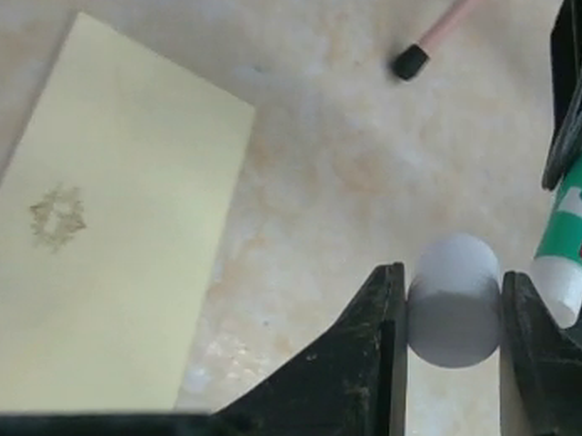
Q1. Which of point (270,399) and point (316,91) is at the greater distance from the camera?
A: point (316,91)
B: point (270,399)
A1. A: point (316,91)

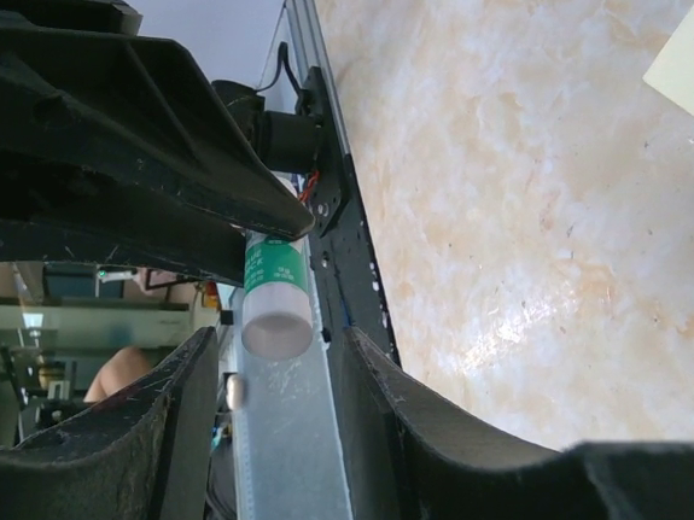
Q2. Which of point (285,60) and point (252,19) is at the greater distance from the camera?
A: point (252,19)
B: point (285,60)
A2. A: point (252,19)

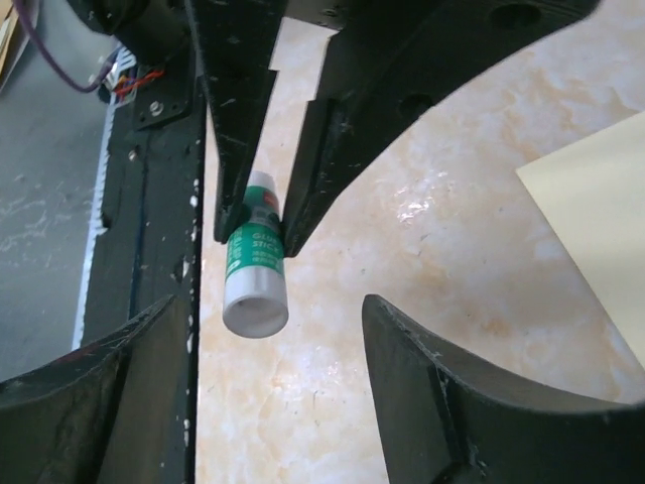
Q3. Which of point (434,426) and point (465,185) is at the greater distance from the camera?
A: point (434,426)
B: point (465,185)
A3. B: point (465,185)

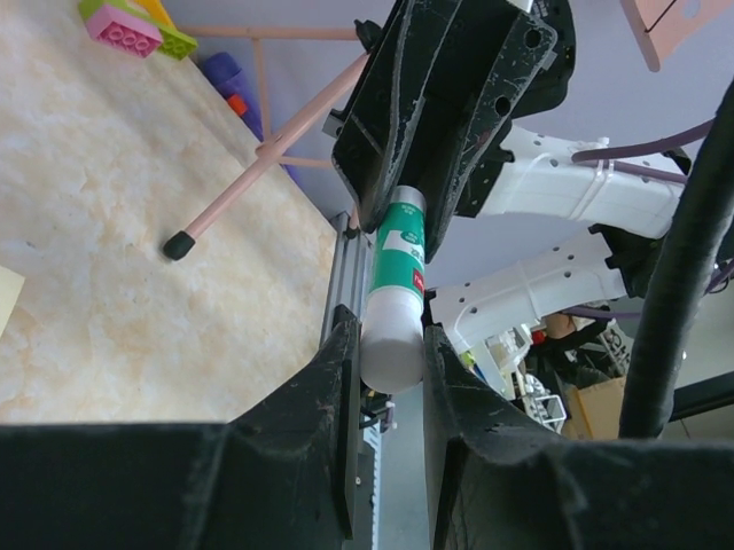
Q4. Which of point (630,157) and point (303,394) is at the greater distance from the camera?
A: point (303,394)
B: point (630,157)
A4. B: point (630,157)

